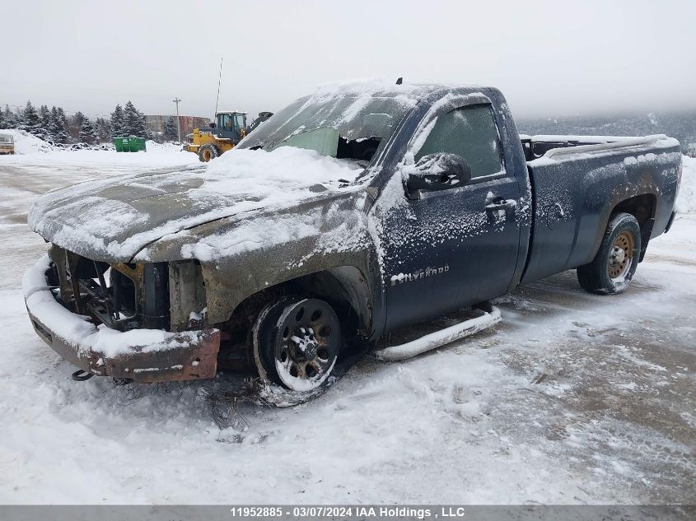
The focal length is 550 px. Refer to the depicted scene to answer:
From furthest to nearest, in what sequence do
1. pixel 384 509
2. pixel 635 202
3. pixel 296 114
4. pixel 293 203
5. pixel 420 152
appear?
pixel 635 202 → pixel 296 114 → pixel 420 152 → pixel 293 203 → pixel 384 509

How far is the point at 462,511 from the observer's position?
2289mm

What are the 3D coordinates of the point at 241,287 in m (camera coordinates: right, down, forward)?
(-0.51, 0.13, 2.66)

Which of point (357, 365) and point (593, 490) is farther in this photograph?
point (357, 365)

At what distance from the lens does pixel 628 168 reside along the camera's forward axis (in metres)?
4.90

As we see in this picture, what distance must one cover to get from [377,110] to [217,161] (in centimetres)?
131

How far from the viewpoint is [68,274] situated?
3.38m

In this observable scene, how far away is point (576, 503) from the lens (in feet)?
7.70

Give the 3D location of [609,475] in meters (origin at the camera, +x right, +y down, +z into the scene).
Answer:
(1.20, 0.99, 2.54)

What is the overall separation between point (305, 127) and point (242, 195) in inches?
46.0

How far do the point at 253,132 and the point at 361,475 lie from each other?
3048mm

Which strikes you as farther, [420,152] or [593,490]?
[420,152]

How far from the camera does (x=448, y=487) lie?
244 cm

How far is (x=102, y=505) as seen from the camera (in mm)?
2236

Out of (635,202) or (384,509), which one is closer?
(384,509)

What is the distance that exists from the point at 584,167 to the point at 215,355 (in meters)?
3.35

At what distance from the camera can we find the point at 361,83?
4.13m

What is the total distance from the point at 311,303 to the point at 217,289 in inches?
25.7

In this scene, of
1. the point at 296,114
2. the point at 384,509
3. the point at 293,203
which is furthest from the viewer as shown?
the point at 296,114

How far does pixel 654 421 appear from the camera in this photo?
301 centimetres

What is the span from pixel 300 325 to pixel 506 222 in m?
1.67

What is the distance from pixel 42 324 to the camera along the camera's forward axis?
3.04m

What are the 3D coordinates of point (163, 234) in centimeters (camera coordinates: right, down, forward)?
(-85, -12, 254)
